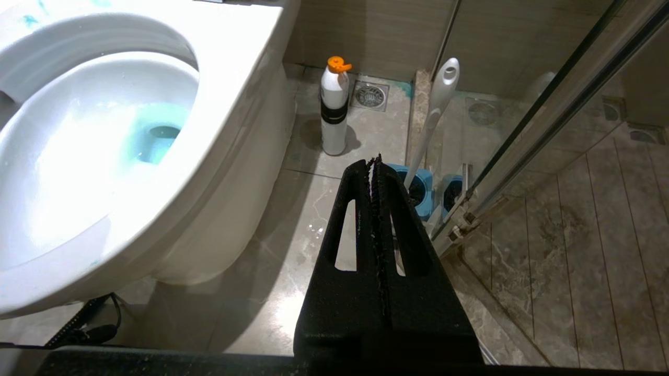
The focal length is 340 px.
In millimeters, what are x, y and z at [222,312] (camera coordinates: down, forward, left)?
(250, 677, 229)

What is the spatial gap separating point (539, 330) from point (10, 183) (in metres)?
0.917

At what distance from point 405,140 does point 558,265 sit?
0.455 metres

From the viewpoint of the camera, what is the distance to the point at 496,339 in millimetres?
657

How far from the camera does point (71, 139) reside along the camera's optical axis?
52.5 centimetres

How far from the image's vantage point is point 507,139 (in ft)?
1.113

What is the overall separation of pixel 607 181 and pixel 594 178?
32 millimetres

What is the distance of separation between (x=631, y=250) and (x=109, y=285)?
39.05 inches

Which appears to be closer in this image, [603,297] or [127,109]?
[127,109]

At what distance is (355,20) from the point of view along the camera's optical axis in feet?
2.785

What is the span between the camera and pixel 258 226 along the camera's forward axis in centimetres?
76.7

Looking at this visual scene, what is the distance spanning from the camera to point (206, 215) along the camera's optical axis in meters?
0.543

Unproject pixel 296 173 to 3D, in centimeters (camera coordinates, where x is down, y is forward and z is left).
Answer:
(-3.7, 83.6, 10.0)

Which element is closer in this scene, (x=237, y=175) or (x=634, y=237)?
(x=237, y=175)

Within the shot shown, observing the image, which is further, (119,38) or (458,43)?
(458,43)

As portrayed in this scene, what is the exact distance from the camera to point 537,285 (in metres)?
0.710

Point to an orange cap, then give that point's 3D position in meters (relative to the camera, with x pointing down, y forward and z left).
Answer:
(336, 64), at (-0.237, 0.643, 0.000)

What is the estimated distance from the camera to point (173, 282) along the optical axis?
0.689m
